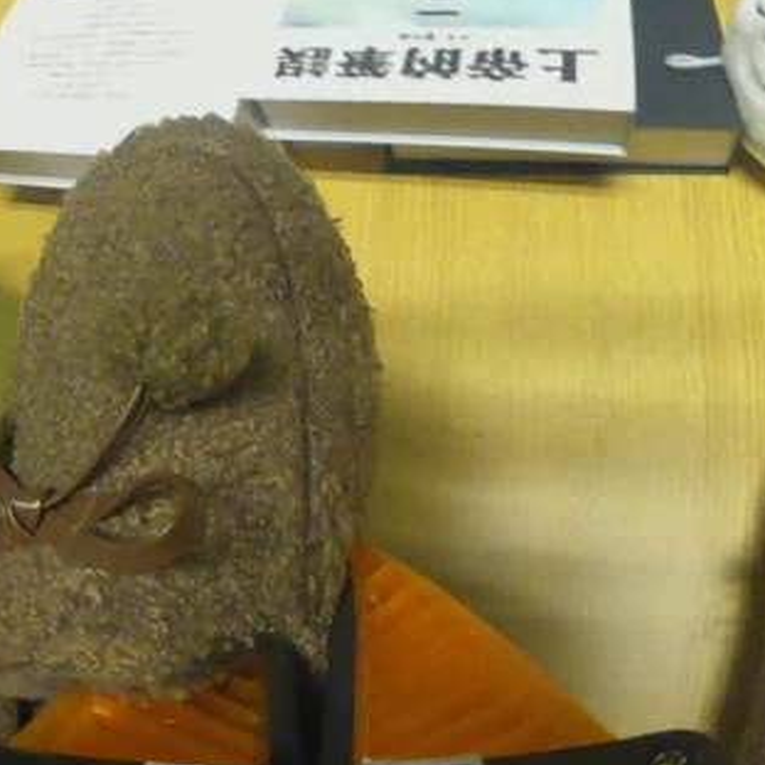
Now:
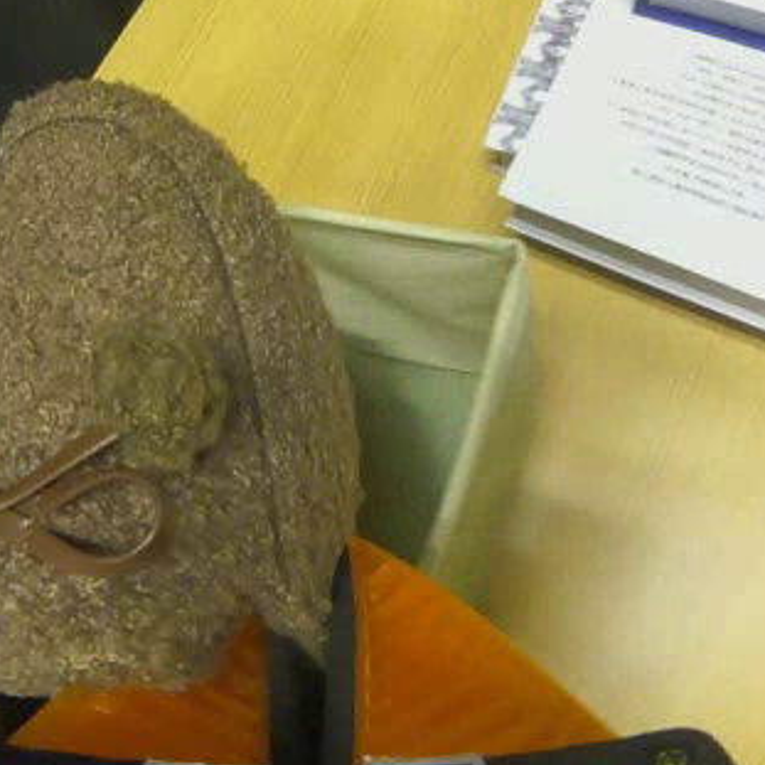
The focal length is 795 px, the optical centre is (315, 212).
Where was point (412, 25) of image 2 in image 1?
out of view
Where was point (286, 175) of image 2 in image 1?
out of view
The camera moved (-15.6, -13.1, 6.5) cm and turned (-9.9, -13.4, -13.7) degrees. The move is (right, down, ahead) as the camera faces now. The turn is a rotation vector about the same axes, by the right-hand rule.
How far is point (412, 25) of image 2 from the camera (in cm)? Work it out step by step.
Match in image 1: out of view, so can't triangulate
Estimated depth ≈ 47.7 cm
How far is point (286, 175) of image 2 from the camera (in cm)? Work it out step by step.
Match in image 1: out of view, so can't triangulate
Estimated depth ≈ 44.7 cm
